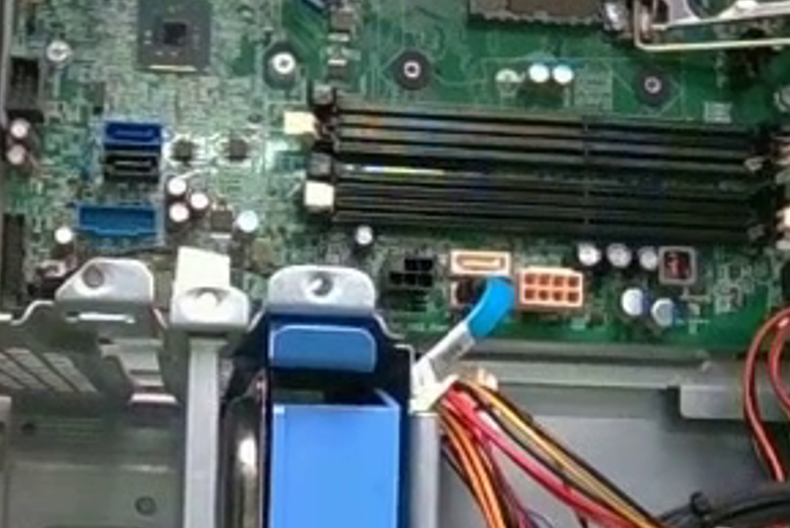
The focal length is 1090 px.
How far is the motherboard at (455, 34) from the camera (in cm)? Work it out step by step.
Actual size ~ 23.2 cm
Edge pixels: (12, 34), (764, 34)
Size in pixels = 764 - 12 = 752 px
Depth = focal length * actual size / size in pixels = 1090 * 23.2 / 752 = 33.6 cm
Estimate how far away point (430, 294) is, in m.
0.327
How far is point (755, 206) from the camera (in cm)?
33.2
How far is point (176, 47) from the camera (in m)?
0.328
